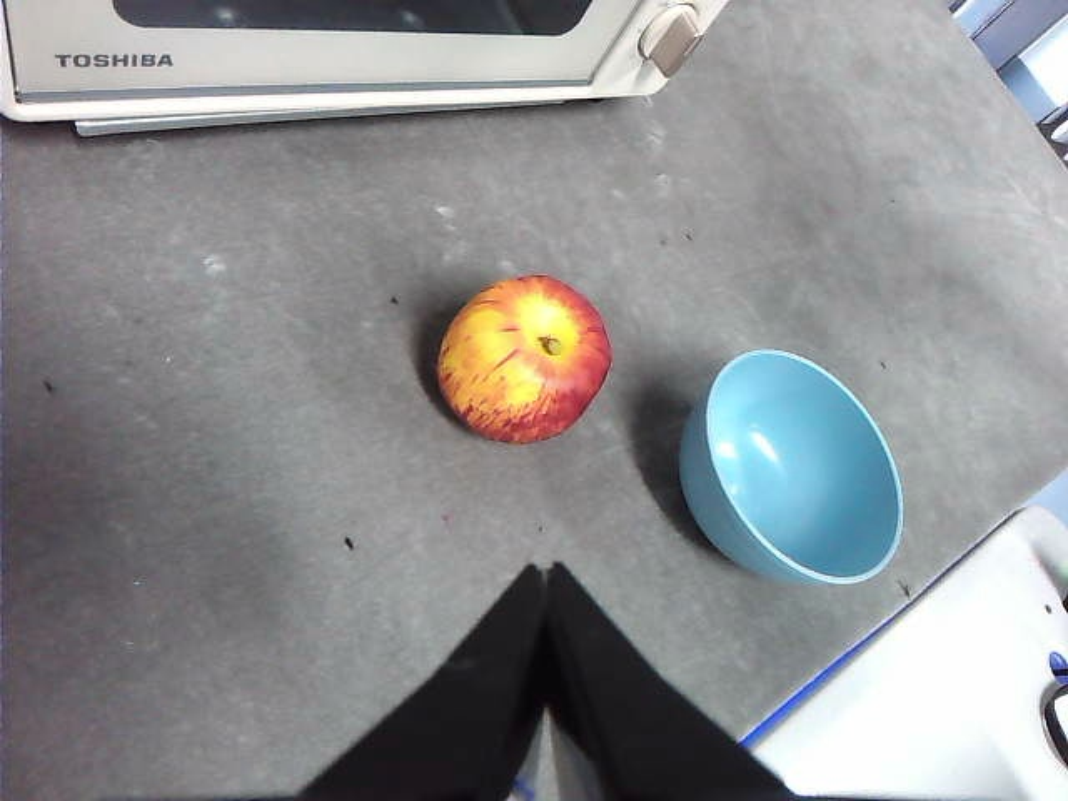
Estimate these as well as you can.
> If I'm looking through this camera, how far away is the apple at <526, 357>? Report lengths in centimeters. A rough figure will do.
Approx. 32 centimeters.
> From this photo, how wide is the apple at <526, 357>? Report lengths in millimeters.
Approx. 71 millimeters.
